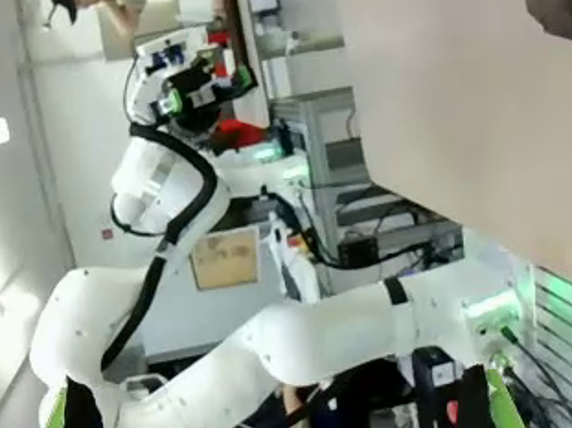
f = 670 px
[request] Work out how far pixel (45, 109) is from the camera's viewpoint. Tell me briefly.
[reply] 5.58 metres from the camera.
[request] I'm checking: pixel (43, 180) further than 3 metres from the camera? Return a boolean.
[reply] True
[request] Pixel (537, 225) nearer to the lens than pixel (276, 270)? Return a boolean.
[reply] True
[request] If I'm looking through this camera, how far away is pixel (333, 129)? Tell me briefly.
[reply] Approximately 2.50 metres.
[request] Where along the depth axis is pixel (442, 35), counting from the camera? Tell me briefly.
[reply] Looks like 0.71 metres.
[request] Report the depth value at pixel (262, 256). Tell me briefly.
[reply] Depth: 3.50 metres.
